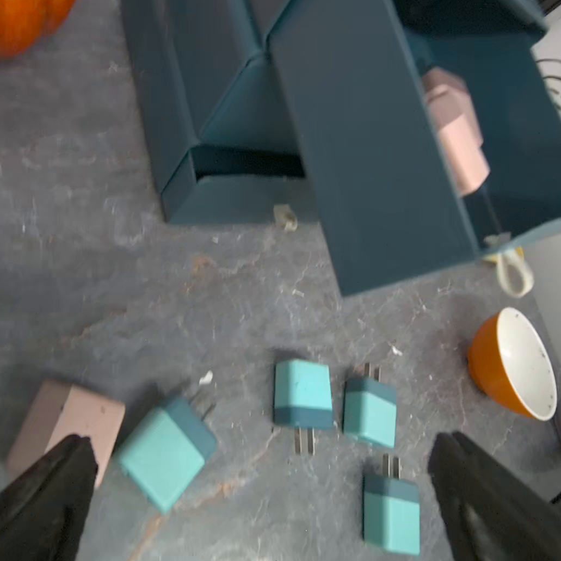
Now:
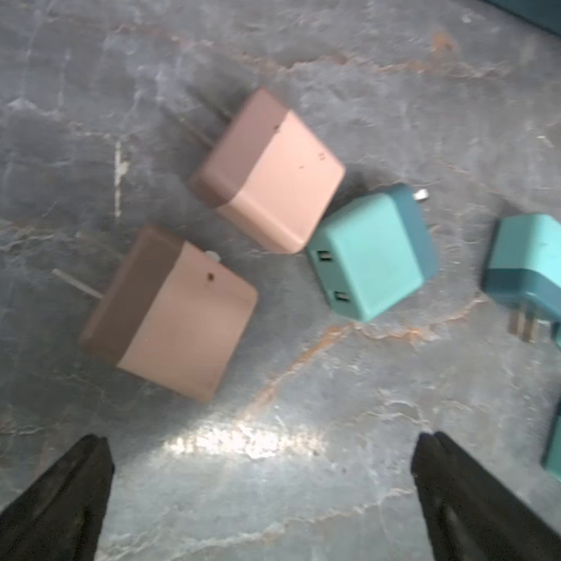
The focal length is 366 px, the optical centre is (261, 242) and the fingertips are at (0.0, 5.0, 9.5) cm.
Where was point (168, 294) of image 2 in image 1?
out of view
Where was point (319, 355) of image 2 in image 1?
[146, 546]
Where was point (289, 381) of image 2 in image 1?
out of view
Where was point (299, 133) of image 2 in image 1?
[82, 399]
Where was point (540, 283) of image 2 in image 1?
[301, 413]
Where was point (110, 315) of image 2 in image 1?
out of view
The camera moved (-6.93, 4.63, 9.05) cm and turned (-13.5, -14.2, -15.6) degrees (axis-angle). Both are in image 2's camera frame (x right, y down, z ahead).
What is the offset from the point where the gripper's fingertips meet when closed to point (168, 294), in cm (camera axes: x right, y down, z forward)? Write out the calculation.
Same point in image 1: out of view, so can't triangulate
Depth by eye ≈ 11.4 cm
Right of the camera = (x − centre x) × depth ÷ focal length = (168 − 261) × 11.4 ÷ 366 = -2.9 cm
Down from the camera = (y − centre y) × depth ÷ focal length = (294 − 242) × 11.4 ÷ 366 = 1.6 cm
From the fingertips = (right, down, depth) − fingertips = (-2.9, 1.6, 11.4) − (0.0, 5.0, 9.5) = (-2.9, -3.4, 1.9) cm
Between the fingers? no
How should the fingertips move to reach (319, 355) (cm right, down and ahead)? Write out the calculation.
Same point in image 1: (146, 546)
Lens distortion: small
With the camera's turn undone = (146, 546) rotated by (13.5, 14.2, 15.6) degrees = (196, 389)
Disparity in x = 196 − 319 = -123 px
Pixels from centre = 196 − 261 = -65 px
Depth = (focal length × move right − pixels from centre × move ahead) ÷ disparity = (366 × (-6.93) − (-65) × 9.05) ÷ (-123) = (-2536.38 − (-588.25)) ÷ (-123) = -1948.13 ÷ (-123) = 15.8 cm
Right of the camera ≈ 2.5 cm
Down from the camera ≈ 4.6 cm
From the fingertips = (right, down, depth) − fingertips = (2.5, 4.6, 15.8) − (0.0, 5.0, 9.5) = (2.5, -0.4, 6.3) cm
Between the fingers? no
